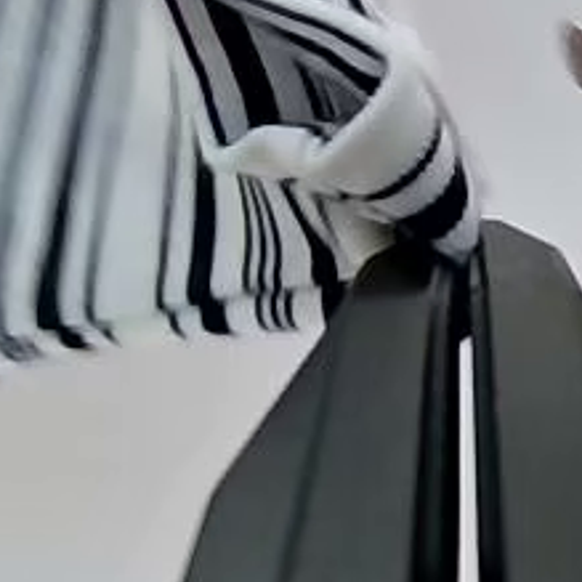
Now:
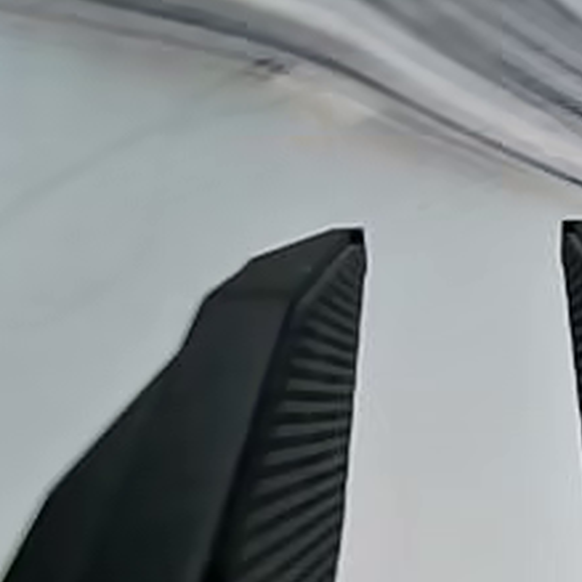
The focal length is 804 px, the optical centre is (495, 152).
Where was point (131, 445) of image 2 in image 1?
on the gripper
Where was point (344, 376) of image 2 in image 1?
on the gripper
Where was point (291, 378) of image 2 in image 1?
on the gripper
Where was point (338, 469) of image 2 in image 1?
on the gripper
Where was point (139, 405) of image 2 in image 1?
on the gripper
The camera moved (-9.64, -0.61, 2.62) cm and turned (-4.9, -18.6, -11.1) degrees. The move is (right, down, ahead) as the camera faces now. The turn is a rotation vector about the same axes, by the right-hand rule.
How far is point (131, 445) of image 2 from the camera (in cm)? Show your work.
Same point in image 1: it moves with the camera, so can't triangulate
Estimated depth ≈ 6.2 cm
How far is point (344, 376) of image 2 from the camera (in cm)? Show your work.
Same point in image 1: it moves with the camera, so can't triangulate
Estimated depth ≈ 8.4 cm
